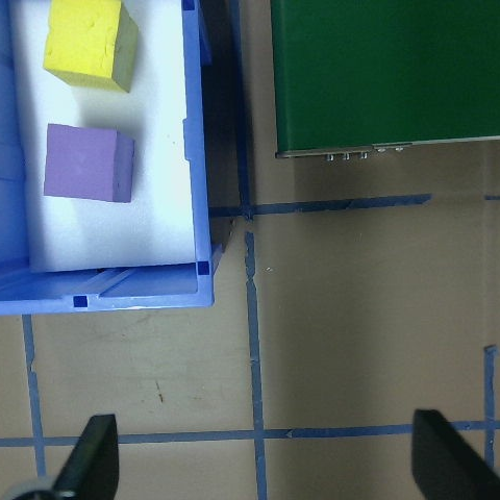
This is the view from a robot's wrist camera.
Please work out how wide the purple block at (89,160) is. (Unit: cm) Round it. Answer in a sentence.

It measures about 8cm.

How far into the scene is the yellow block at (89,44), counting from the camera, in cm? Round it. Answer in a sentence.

Its depth is about 39cm.

